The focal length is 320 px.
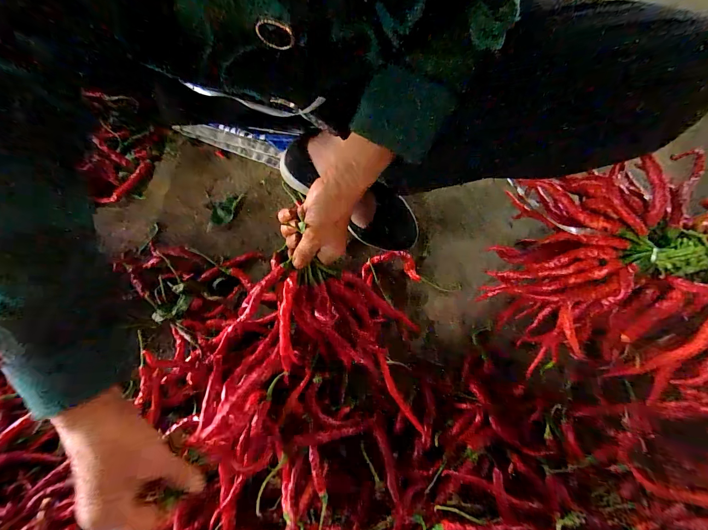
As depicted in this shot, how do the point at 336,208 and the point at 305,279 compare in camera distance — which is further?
the point at 305,279

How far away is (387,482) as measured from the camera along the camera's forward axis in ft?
1.20

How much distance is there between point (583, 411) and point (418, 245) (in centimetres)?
30.9

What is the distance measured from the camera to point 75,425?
239 millimetres

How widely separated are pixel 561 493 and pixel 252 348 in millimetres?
401

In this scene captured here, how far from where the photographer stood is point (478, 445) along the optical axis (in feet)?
1.29

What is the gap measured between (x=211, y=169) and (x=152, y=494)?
42.6 centimetres

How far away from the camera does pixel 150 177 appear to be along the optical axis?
513 mm

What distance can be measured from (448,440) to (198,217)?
470 mm

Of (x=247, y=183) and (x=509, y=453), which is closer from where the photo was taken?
(x=509, y=453)

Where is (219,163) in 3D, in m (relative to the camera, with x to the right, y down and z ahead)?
(-0.215, -0.163, 0.518)

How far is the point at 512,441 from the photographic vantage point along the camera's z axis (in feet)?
1.29

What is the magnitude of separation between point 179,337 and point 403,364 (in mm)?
307

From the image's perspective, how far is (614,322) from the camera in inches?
13.97

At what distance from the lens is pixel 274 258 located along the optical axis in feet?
1.53

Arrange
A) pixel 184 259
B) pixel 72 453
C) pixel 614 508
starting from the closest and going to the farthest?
pixel 72 453, pixel 614 508, pixel 184 259

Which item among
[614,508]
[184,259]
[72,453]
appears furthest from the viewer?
[184,259]

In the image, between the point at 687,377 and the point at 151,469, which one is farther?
the point at 687,377

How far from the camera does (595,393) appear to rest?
1.394ft

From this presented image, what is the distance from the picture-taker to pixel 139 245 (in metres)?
0.48

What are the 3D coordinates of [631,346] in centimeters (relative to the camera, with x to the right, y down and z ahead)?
(29.8, 8.8, 34.9)

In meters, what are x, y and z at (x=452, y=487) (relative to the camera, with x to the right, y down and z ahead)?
(0.109, 0.246, 0.359)
